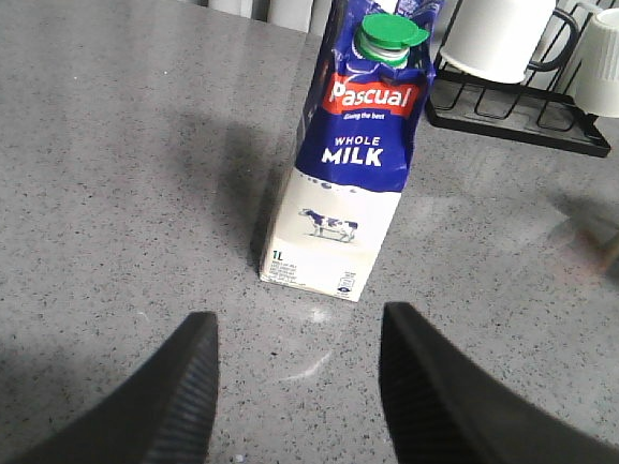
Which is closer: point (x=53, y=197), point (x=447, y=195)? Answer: point (x=53, y=197)
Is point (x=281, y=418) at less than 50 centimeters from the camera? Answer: Yep.
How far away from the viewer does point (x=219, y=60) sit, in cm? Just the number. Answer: 61.0
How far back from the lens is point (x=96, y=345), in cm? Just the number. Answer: 32.0
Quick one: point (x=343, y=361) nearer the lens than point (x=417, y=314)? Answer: Nope.
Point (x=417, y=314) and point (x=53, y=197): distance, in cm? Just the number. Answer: 36.1
